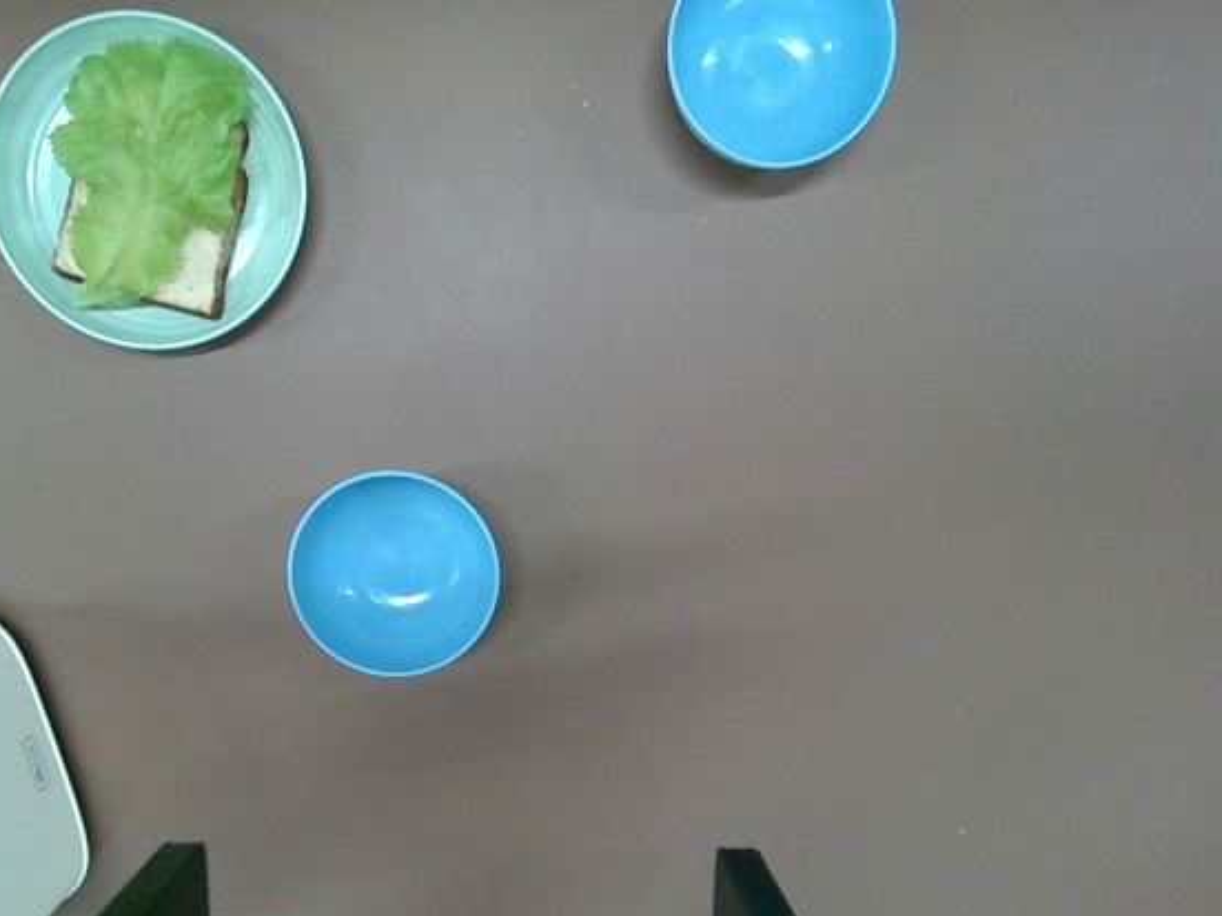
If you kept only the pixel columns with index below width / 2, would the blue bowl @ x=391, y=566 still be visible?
yes
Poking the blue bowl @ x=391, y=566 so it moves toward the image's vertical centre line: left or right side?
left
